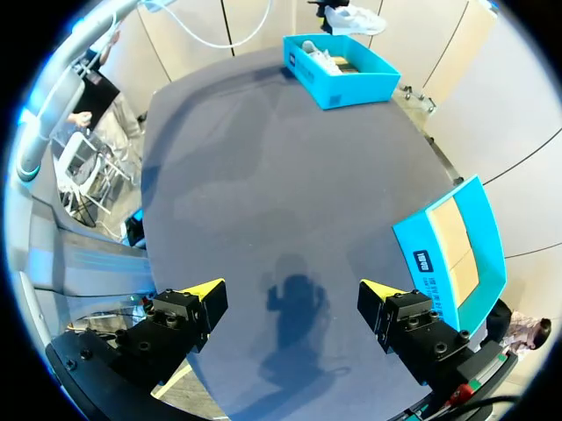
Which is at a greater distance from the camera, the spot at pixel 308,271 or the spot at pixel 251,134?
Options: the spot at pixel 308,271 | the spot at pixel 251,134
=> the spot at pixel 251,134
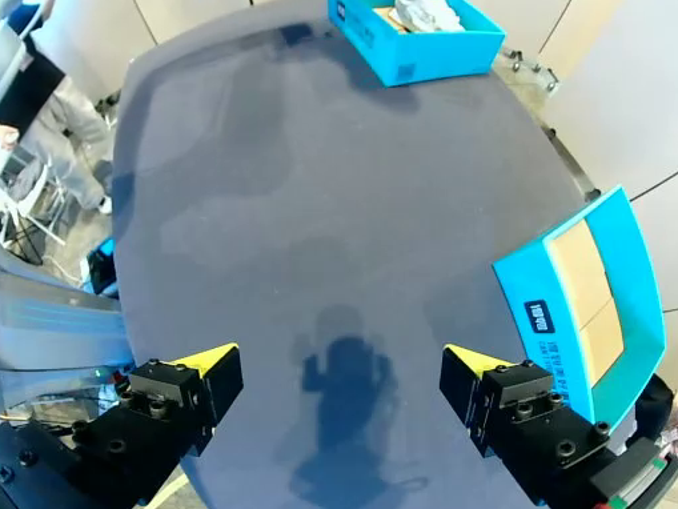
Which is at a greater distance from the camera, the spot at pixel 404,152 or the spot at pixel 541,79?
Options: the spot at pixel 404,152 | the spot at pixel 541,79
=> the spot at pixel 541,79
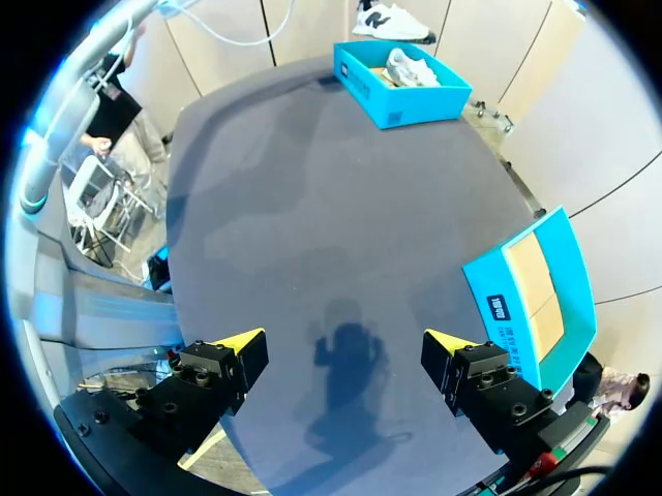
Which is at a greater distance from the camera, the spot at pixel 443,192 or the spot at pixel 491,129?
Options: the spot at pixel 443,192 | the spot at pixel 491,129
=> the spot at pixel 491,129
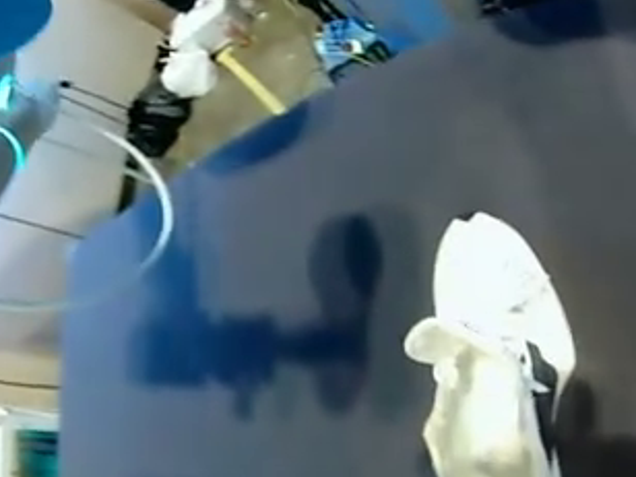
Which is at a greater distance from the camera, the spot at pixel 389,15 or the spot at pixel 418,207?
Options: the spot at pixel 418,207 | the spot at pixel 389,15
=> the spot at pixel 389,15
